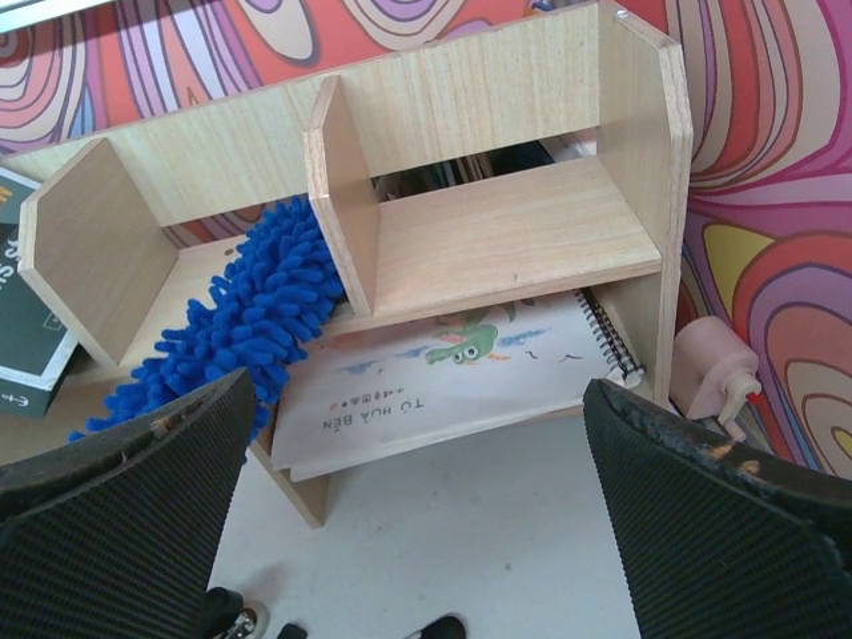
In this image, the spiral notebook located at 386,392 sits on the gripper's left.
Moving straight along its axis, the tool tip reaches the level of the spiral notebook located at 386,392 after 16 cm.
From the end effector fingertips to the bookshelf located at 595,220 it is 25 cm.
